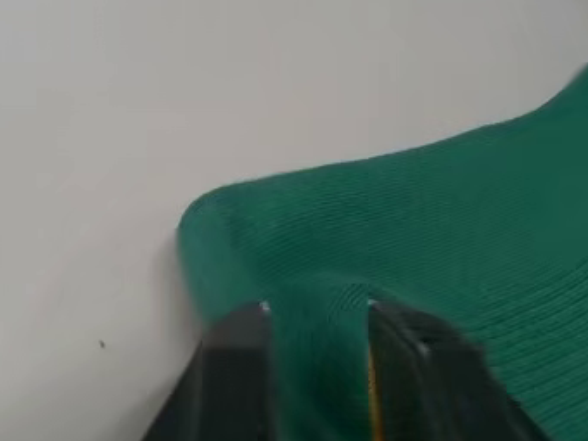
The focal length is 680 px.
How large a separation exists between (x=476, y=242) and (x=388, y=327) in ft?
0.201

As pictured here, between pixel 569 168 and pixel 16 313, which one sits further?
pixel 569 168

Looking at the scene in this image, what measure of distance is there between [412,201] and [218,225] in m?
0.043

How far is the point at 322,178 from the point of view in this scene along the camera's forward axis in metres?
0.138

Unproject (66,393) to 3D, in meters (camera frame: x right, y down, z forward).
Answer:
(-0.040, 0.030, 0.116)

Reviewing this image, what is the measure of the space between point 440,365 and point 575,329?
2.70 inches

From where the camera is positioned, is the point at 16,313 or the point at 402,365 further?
the point at 16,313

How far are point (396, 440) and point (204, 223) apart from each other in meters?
0.059

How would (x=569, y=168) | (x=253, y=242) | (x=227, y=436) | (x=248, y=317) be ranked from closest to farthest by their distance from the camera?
1. (x=227, y=436)
2. (x=248, y=317)
3. (x=253, y=242)
4. (x=569, y=168)

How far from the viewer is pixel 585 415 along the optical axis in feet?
0.399

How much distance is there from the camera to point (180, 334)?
0.128 m

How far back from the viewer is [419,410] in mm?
71

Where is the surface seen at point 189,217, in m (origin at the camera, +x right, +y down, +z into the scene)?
(-0.019, -0.001, 0.125)

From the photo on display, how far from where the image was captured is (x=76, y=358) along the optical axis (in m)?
0.120

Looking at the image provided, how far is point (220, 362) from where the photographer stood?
7.3 cm

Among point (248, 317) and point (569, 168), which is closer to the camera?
point (248, 317)

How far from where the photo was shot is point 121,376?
120mm

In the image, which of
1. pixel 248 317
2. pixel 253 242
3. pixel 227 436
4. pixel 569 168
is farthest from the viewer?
pixel 569 168

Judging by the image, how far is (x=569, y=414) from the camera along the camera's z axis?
0.121 metres

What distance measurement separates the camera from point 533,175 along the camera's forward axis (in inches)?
6.29

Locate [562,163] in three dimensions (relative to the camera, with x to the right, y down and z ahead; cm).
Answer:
(6.4, -1.3, 16.6)

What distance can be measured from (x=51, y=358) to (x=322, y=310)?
5.0 centimetres

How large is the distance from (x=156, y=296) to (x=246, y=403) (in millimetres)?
68
